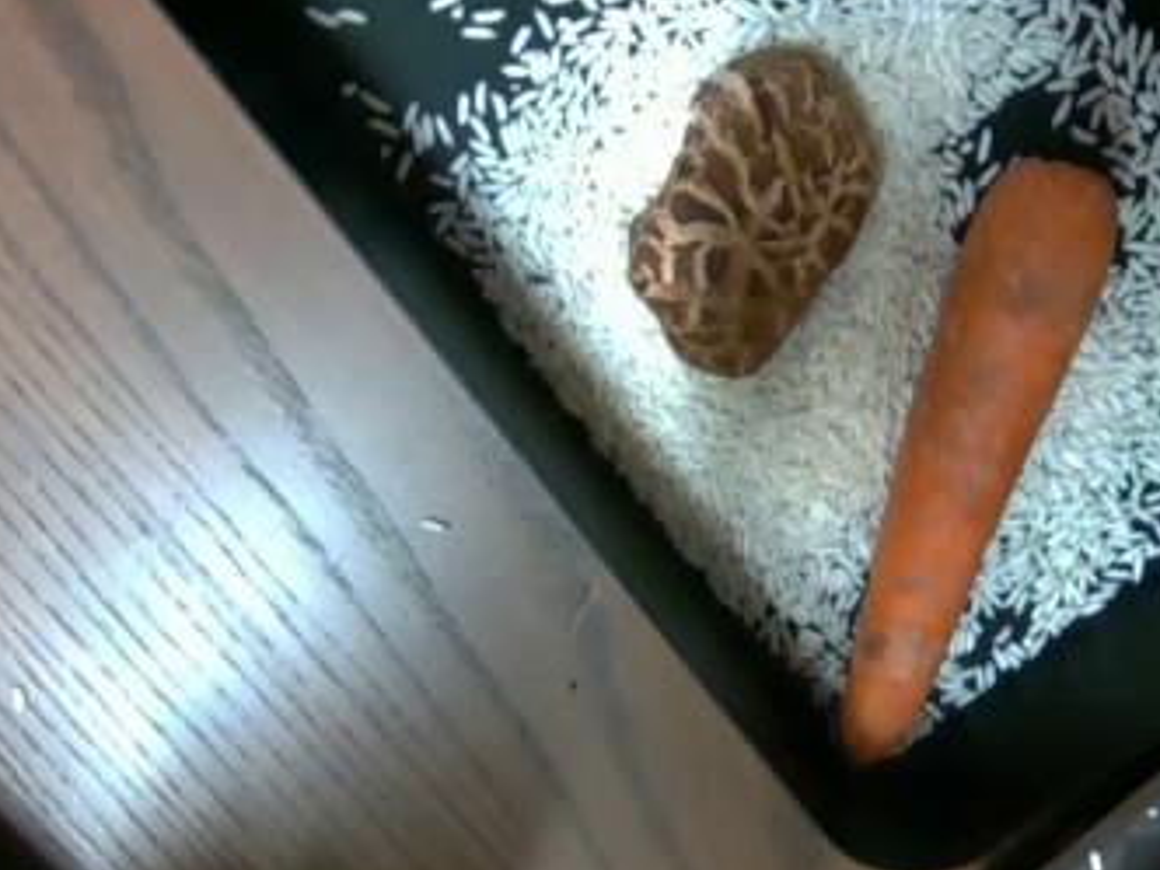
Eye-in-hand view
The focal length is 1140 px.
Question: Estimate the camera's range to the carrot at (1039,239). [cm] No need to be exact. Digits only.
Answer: 22

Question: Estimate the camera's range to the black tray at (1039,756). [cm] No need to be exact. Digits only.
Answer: 26

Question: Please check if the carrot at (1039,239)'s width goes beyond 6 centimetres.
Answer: no

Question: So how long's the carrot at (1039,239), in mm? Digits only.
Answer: 135

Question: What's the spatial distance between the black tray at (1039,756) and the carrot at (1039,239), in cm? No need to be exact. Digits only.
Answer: 12

